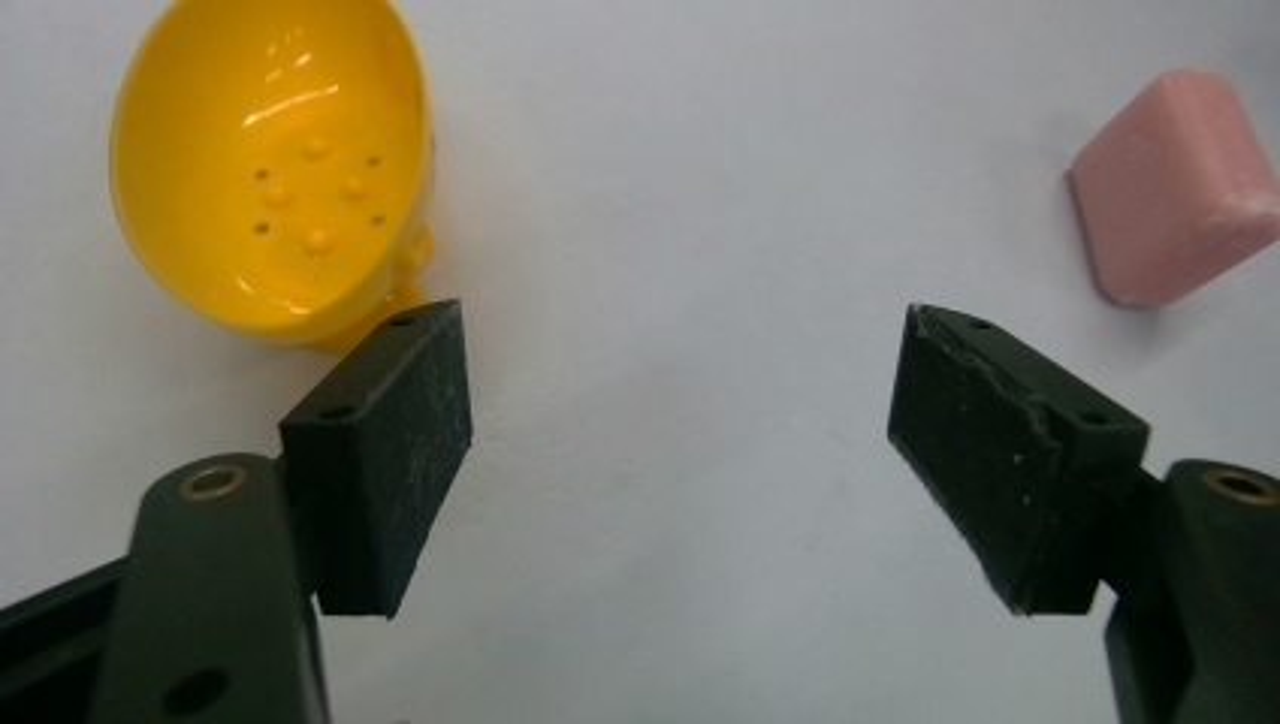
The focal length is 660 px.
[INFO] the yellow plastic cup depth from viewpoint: 19.1 cm
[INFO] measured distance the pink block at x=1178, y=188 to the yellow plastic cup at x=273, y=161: 29.4 cm
